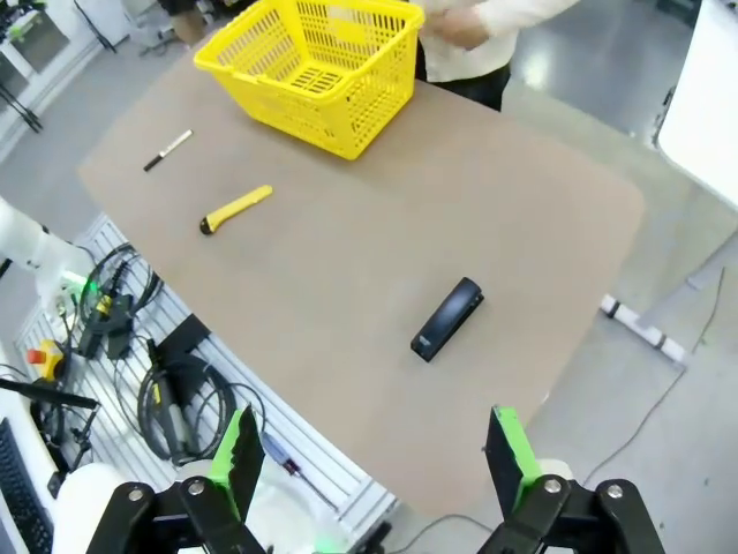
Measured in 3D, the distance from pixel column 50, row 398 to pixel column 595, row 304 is 90.5 cm.
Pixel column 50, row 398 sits 57.6 cm from the camera.
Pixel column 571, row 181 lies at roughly 60.1 cm from the camera.
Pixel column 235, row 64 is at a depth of 69.1 cm.
